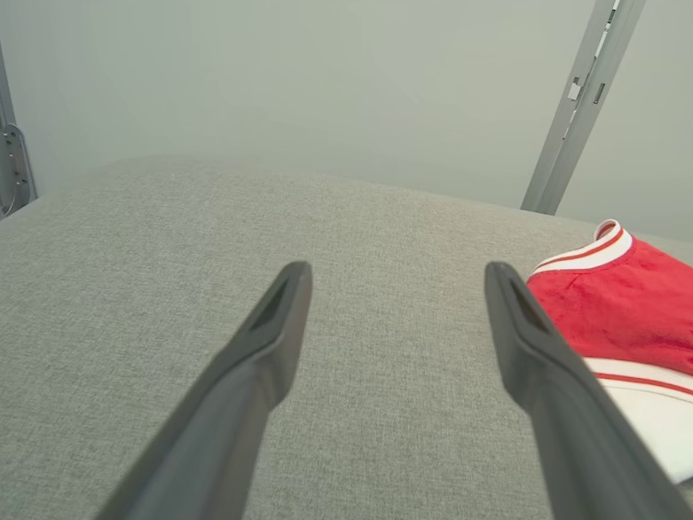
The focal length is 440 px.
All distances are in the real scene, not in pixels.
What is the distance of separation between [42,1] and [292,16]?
409 millimetres

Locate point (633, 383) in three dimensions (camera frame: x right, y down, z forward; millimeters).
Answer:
(172, 75, 246)

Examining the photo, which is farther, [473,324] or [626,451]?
[473,324]

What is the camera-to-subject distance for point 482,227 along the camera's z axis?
1.422ft

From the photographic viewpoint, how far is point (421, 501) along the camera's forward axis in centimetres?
20.4

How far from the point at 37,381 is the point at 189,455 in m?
0.220

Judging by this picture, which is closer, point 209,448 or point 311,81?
point 209,448

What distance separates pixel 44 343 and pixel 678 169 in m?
0.962

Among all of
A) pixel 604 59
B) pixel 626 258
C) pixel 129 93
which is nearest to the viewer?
pixel 626 258

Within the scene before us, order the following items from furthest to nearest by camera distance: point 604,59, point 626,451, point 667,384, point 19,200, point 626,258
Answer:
point 19,200
point 604,59
point 626,258
point 667,384
point 626,451

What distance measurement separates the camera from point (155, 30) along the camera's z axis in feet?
2.370

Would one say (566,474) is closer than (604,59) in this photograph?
Yes

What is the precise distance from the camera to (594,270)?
27.8 centimetres

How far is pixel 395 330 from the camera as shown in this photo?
11.29 inches

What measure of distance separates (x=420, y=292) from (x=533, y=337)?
0.245m

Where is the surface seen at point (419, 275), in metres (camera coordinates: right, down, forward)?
(0.058, 0.012, 0.341)

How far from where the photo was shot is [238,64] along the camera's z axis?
0.740m

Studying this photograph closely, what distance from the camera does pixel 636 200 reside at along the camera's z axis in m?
0.795

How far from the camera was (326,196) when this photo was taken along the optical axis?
45.1cm

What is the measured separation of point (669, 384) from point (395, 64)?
63.2 centimetres

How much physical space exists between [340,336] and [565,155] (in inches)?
26.79

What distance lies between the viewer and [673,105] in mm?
699

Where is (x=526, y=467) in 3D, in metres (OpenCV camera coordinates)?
(0.094, 0.109, 0.221)
